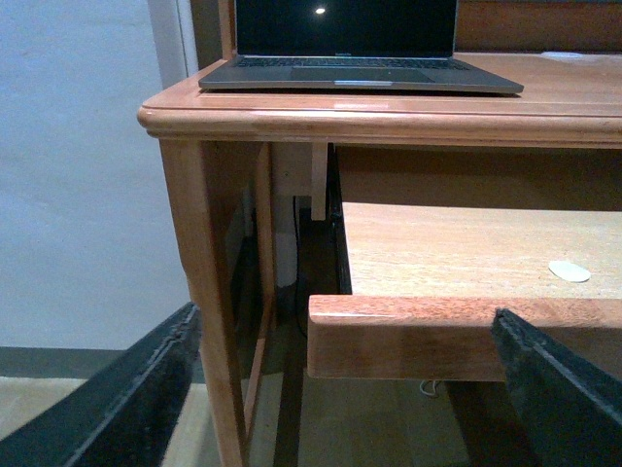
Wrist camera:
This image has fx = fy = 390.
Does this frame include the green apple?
no
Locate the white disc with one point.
<569, 271>
